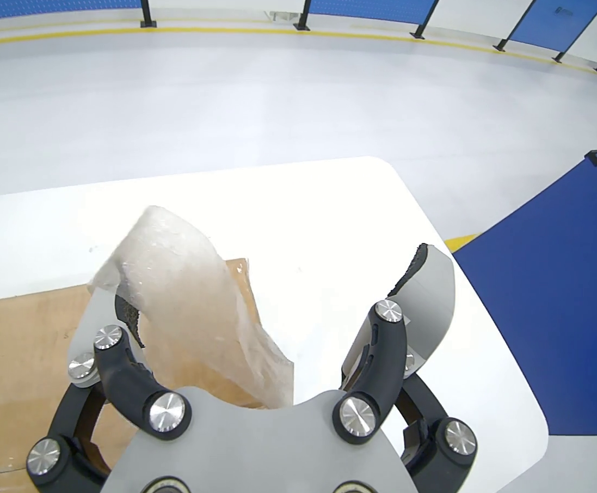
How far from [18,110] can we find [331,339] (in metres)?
2.120

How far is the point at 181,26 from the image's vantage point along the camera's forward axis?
2019 millimetres

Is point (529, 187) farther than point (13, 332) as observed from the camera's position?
Yes

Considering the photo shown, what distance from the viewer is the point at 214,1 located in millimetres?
2053

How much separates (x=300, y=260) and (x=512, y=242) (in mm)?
726

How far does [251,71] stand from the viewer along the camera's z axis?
6.227ft

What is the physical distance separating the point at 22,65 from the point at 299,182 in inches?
93.09

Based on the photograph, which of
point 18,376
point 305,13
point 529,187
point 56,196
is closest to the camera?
point 18,376

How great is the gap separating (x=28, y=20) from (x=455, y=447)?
319.5cm

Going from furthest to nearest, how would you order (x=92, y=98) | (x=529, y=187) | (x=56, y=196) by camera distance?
(x=529, y=187) > (x=92, y=98) > (x=56, y=196)

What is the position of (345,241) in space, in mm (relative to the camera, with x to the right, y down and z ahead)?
(75, -7, 477)

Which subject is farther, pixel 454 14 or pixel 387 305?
pixel 454 14

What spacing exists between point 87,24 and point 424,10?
334.4 cm

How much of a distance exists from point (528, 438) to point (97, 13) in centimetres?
323.6

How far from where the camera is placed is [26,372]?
0.156 m

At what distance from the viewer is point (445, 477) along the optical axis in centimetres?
6.8

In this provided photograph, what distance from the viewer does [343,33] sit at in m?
2.575

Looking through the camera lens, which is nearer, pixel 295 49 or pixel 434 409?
pixel 434 409

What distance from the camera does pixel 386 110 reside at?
200.7 cm

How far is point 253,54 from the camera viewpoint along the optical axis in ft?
6.653

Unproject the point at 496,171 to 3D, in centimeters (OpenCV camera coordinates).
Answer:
(140.5, -52.8, 192.9)

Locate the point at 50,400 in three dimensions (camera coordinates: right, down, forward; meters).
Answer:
(-0.167, 0.105, 0.154)

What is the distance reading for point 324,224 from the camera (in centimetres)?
48.3
